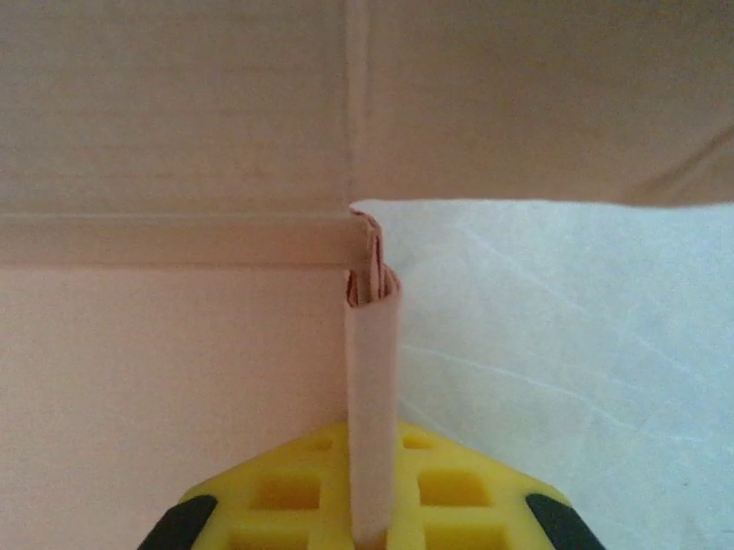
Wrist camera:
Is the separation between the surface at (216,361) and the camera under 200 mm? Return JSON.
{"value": true}
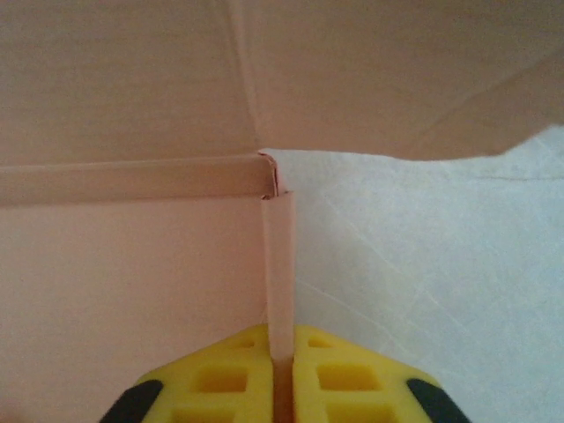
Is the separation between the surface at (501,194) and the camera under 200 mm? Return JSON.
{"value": true}
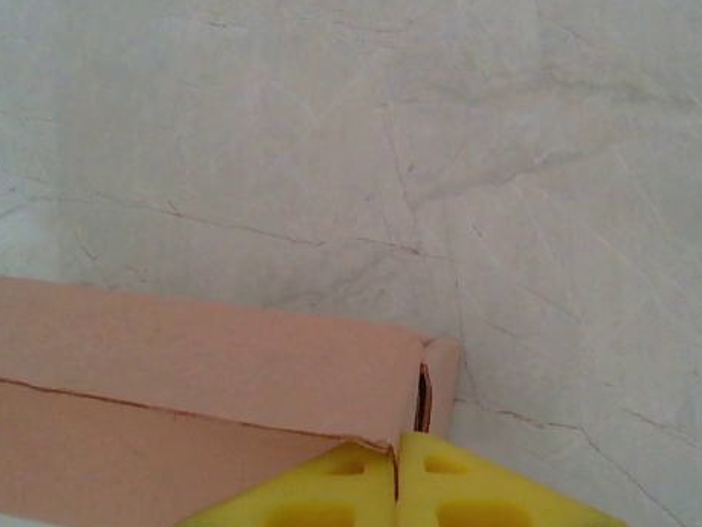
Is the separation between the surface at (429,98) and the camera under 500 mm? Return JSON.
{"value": true}
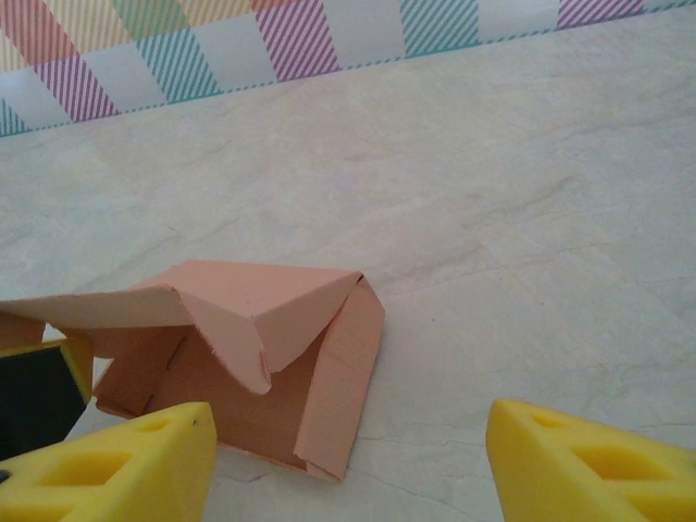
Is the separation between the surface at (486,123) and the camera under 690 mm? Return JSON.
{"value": true}
